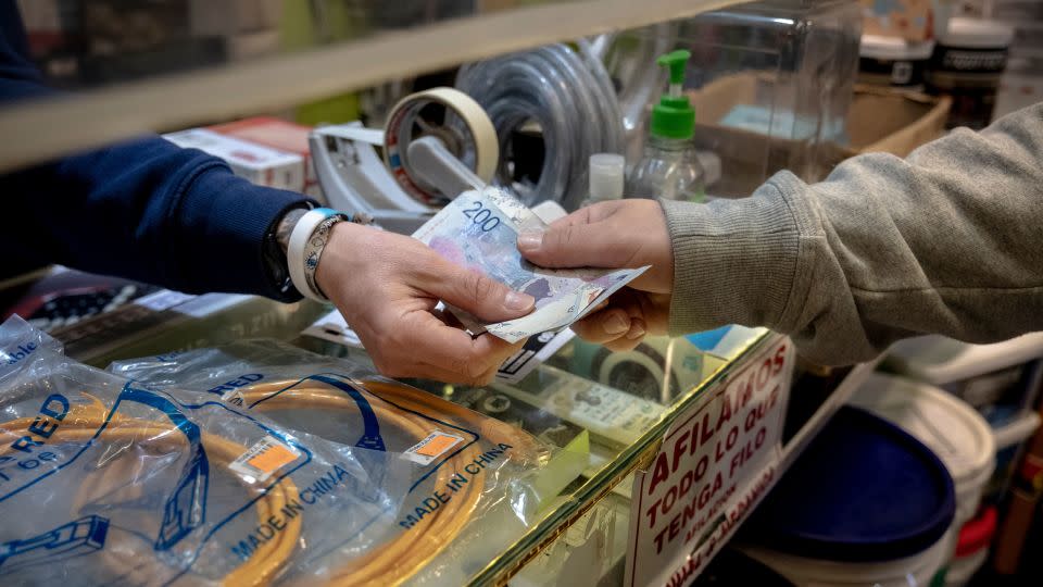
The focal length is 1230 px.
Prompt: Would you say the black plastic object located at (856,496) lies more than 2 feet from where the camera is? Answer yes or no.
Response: yes

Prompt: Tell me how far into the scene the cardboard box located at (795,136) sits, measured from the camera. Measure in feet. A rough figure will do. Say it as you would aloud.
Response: five feet

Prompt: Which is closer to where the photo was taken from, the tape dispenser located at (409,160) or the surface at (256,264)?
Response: the surface at (256,264)

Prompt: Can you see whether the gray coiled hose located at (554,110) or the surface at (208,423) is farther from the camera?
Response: the gray coiled hose located at (554,110)

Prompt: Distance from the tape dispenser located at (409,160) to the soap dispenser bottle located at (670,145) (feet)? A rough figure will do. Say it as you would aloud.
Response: one foot

